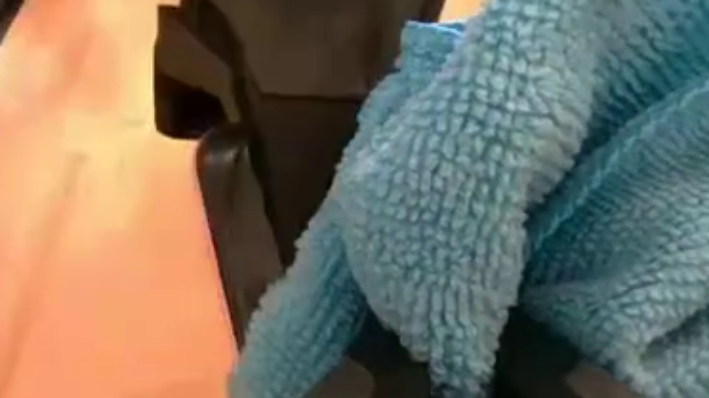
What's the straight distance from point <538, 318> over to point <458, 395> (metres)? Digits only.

0.019

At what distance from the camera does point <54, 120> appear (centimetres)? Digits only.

32.4

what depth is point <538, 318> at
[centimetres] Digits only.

8.6

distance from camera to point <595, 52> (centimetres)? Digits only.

7.9

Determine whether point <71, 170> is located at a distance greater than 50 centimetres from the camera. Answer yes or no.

no

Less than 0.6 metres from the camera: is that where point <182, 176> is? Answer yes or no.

yes

